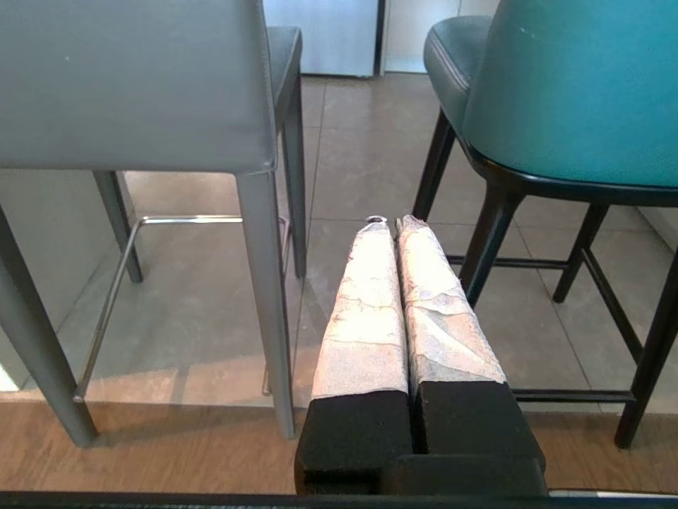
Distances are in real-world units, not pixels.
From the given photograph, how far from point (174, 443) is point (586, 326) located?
0.931 metres

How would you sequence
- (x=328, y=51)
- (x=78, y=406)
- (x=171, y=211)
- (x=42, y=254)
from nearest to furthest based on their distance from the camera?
(x=78, y=406) → (x=42, y=254) → (x=171, y=211) → (x=328, y=51)

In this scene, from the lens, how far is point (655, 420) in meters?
0.876

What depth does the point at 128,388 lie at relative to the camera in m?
0.906

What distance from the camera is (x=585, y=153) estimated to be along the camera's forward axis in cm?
44.0

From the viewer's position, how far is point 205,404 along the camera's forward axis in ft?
2.898

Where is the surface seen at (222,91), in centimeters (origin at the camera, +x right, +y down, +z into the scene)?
(-11.0, -15.3, 43.5)

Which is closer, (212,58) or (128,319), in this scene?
(212,58)

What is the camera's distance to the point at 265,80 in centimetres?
43.9

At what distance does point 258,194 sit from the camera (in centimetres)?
51.6

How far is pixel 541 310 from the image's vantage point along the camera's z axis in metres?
1.097

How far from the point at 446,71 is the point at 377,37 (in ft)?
5.448

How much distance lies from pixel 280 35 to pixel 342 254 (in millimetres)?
637

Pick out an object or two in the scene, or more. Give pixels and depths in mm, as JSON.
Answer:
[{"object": "teal stool", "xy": [626, 92], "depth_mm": 391}, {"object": "grey stool", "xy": [82, 84], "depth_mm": 426}]

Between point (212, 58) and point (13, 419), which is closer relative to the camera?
point (212, 58)

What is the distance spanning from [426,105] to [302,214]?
4.003ft

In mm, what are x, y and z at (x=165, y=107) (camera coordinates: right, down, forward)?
(-165, -141, 443)

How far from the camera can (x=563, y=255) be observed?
1260 mm
